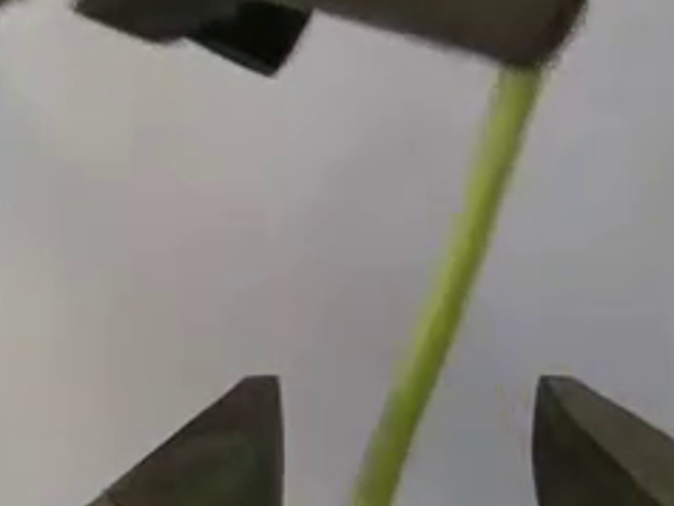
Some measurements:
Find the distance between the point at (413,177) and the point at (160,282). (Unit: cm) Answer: 8.8 centimeters
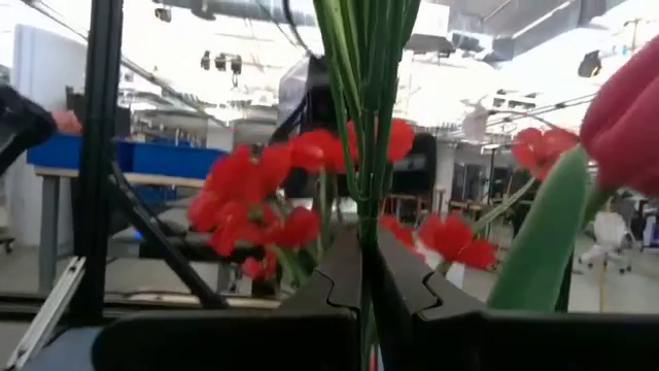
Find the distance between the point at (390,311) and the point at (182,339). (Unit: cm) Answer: 5.1 centimeters
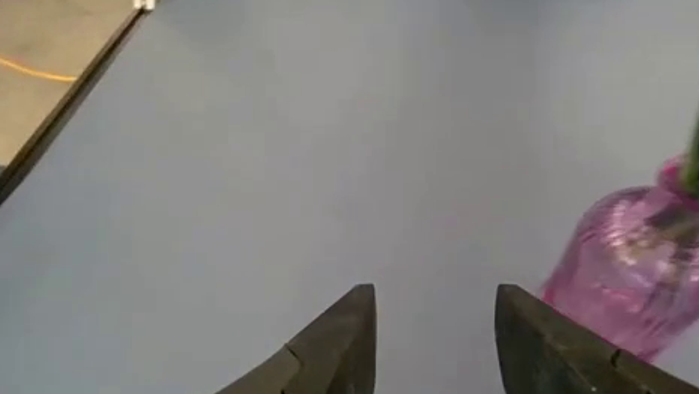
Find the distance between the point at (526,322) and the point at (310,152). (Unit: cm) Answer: 28.3 centimeters
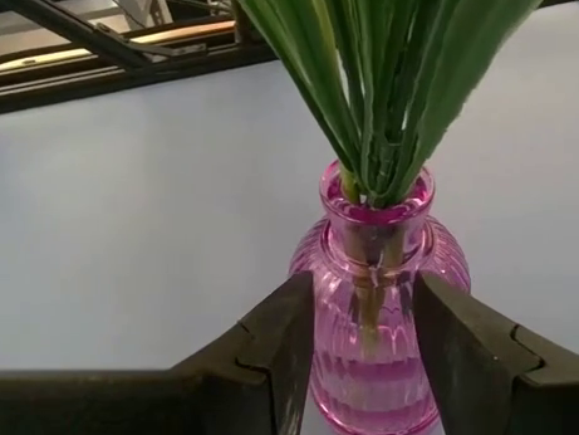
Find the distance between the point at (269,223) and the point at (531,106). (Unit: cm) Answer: 24.4 centimeters
